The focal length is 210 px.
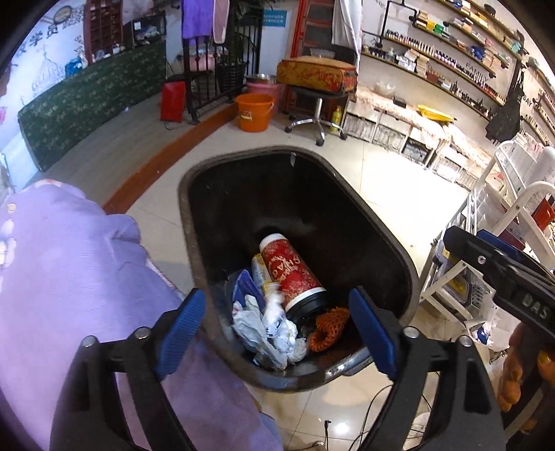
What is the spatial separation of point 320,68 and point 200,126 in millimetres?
901

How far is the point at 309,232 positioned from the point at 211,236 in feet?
0.56

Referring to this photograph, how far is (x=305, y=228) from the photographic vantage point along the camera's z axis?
38.1 cm

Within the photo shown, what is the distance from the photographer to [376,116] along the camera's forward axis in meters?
1.38

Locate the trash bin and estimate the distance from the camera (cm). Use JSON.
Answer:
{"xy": [194, 222], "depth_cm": 21.0}

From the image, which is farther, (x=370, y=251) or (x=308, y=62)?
(x=308, y=62)

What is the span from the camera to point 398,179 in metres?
1.31

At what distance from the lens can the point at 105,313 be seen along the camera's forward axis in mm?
104

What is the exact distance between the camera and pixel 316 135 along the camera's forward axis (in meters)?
1.55

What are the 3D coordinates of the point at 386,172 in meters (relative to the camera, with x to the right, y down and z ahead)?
(0.766, -0.431, 1.336)

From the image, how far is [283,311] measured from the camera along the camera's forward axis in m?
0.33

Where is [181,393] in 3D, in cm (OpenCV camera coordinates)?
(-6.7, 11.0, 10.5)

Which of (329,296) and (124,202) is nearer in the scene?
(329,296)

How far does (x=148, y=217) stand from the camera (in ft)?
3.10

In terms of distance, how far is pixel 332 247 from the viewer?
319mm

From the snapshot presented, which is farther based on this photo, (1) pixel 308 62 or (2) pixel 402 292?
(1) pixel 308 62

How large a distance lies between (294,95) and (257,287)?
181.9 centimetres

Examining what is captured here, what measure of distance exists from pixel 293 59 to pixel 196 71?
25.63 inches
